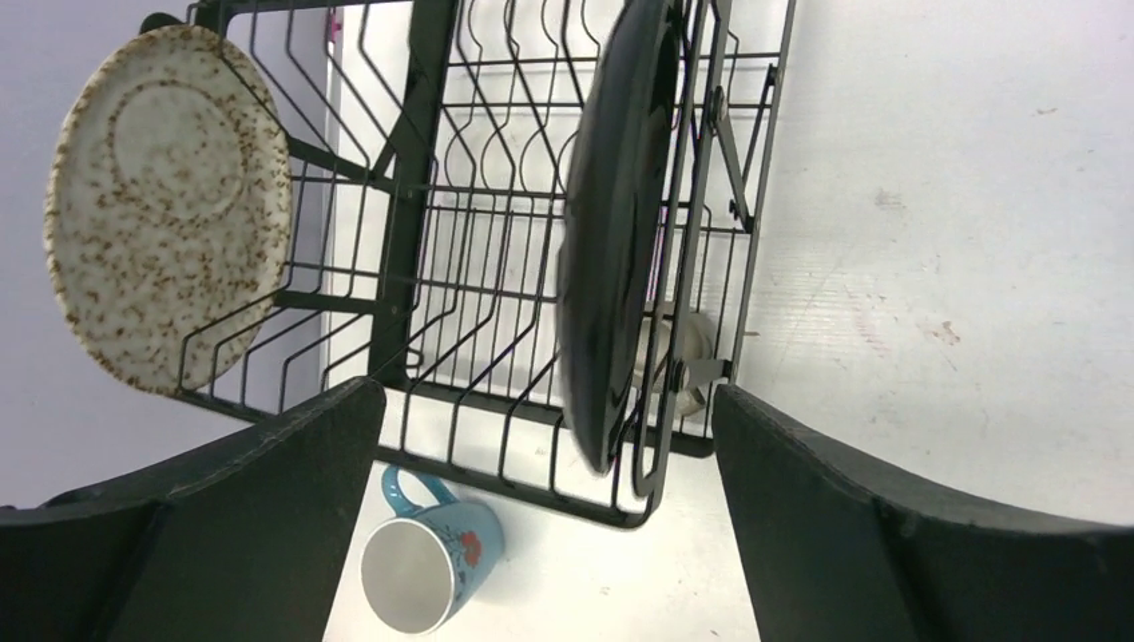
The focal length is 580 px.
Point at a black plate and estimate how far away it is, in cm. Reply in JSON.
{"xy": [619, 159], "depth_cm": 12.8}
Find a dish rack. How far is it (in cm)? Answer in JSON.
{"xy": [431, 121], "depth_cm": 49.7}
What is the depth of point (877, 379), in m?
0.396
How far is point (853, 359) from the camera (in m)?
0.402
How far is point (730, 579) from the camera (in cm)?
42.6
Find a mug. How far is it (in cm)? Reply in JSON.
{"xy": [435, 549], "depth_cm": 42.2}
